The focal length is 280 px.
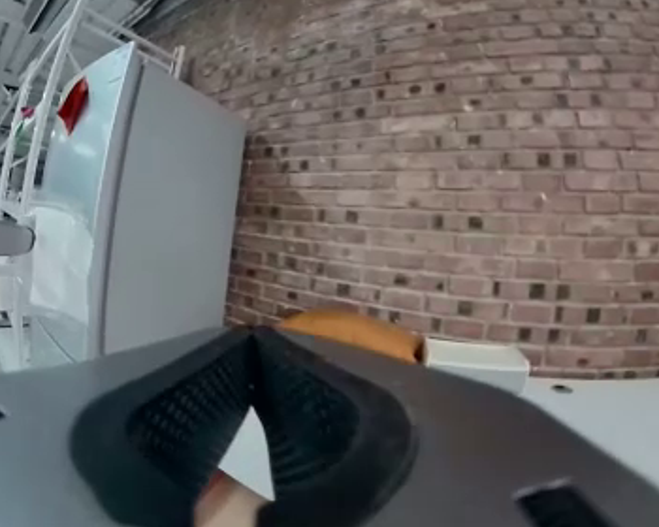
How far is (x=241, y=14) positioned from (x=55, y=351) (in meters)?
1.661

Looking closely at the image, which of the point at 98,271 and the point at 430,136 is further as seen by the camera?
the point at 430,136

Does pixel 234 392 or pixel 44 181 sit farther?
pixel 44 181

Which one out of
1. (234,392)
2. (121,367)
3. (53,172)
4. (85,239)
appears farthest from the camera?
(53,172)

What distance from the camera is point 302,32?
36.66 inches

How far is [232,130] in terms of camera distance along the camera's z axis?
2.952 ft

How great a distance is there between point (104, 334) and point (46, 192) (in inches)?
21.28

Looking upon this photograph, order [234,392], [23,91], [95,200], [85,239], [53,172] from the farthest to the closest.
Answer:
[23,91] → [53,172] → [95,200] → [85,239] → [234,392]

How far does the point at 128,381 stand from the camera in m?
0.064

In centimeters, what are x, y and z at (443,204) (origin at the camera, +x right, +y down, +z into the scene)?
(33.8, -16.1, 83.1)

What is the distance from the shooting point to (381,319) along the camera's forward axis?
0.920 metres

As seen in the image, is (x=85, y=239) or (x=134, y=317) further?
(x=134, y=317)

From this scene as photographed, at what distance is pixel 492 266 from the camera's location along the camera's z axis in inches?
31.50

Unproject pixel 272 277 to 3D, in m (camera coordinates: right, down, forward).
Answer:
(-0.206, 0.056, 1.046)

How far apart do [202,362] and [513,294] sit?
35.18 inches

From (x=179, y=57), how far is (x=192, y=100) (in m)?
0.785

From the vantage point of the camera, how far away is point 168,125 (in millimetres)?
631

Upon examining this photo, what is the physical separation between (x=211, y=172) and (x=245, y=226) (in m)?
0.287

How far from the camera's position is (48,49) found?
27.01 inches

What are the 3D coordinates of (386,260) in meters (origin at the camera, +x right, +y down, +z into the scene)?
(0.175, -0.006, 0.902)

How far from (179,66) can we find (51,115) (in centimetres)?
74.2

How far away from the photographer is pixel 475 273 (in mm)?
817

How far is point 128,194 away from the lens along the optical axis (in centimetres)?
57.0
